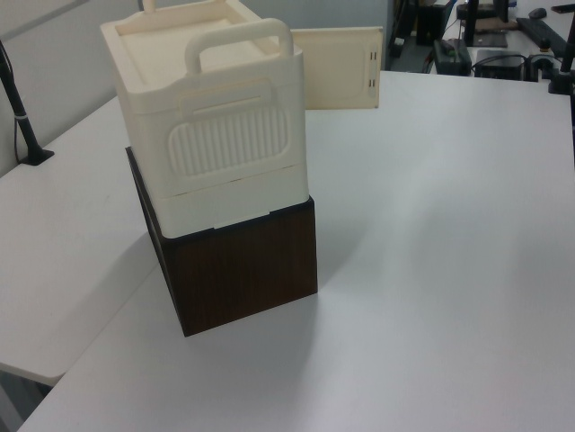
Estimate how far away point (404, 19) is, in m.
0.976
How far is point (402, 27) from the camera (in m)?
1.076
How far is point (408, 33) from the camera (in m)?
0.991
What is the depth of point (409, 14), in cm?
97.1
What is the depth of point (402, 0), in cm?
100.4
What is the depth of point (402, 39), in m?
1.014
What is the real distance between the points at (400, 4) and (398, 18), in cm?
2.6
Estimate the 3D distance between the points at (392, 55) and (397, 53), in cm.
1.3
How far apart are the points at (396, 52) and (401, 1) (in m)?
0.090
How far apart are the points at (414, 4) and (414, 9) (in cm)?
1.6
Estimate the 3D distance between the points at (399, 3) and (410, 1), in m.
0.030
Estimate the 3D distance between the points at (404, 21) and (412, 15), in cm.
1.6
